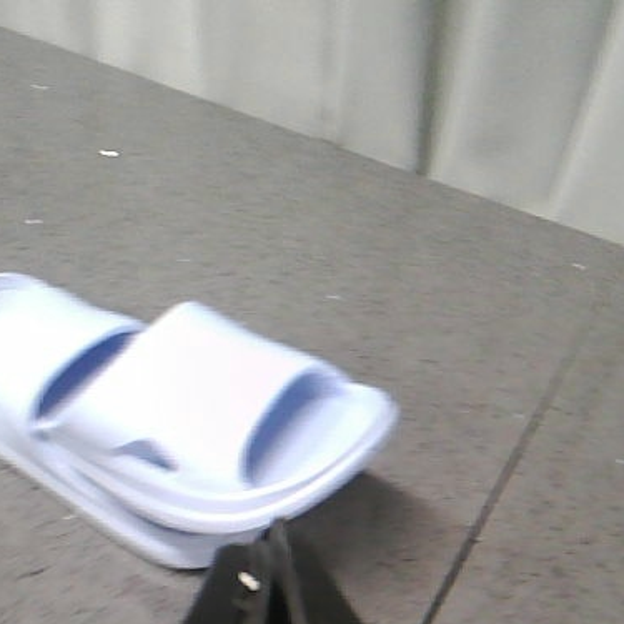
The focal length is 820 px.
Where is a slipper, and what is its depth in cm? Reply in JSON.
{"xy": [187, 431], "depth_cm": 35.1}
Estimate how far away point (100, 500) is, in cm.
39.9
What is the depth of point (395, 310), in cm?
56.1
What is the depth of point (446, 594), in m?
0.400
